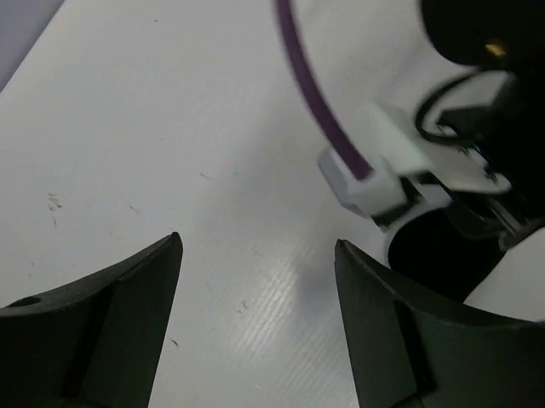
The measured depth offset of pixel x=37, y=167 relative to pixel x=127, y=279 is 30.1 centimeters.
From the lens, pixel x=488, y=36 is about 9.5 centimeters away.
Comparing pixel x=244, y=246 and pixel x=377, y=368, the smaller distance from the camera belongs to pixel x=377, y=368.
